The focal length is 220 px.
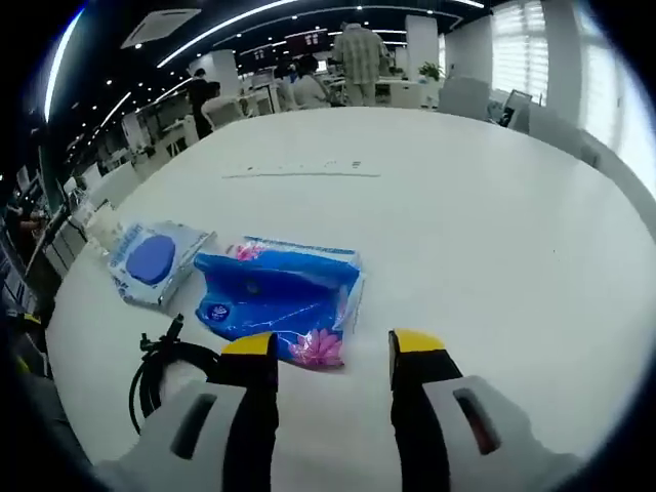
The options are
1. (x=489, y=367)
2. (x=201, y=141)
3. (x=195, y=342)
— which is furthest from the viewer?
(x=201, y=141)

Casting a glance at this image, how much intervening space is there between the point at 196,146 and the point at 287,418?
2.910 feet

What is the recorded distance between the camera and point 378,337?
13.4 cm

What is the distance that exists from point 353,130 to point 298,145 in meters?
0.14

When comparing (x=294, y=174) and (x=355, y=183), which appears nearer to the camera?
(x=355, y=183)

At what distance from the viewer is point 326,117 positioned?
1.980ft

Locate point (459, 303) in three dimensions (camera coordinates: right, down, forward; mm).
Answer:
(98, 47, 141)

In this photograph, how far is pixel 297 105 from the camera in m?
2.10

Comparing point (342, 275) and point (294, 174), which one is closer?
point (342, 275)

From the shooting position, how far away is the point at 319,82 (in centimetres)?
194.5

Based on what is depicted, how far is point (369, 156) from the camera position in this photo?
0.34 m

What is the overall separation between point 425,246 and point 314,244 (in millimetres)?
105

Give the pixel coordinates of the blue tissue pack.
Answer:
(282, 290)

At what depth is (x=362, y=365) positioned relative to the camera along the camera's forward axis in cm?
12.1

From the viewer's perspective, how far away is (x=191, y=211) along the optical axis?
0.28m

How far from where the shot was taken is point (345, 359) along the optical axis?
0.12 m

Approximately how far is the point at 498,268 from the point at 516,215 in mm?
112

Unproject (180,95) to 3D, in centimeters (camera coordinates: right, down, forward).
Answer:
(-371.8, -362.1, 342.4)
